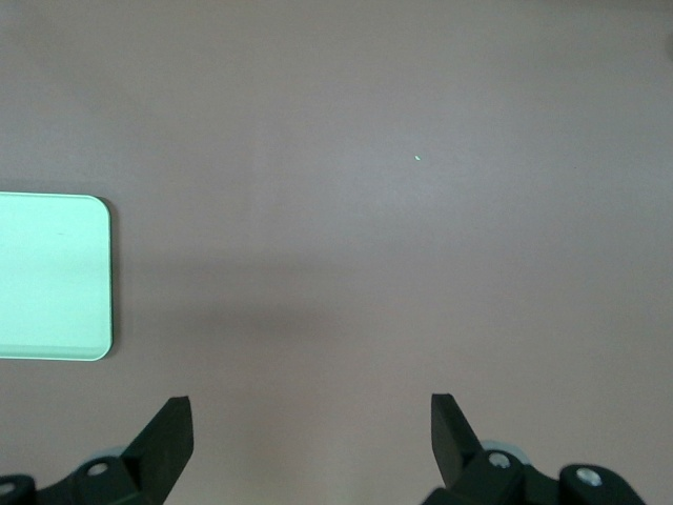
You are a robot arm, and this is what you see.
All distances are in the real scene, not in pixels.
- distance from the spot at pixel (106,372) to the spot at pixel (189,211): 12.0 in
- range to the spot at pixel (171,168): 24.9 in
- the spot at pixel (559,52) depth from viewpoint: 24.1 in
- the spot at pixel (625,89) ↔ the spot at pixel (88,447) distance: 41.1 in
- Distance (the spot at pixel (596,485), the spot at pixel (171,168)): 25.8 in
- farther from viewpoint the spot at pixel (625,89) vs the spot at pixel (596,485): the spot at pixel (625,89)
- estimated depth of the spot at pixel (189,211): 25.2 in
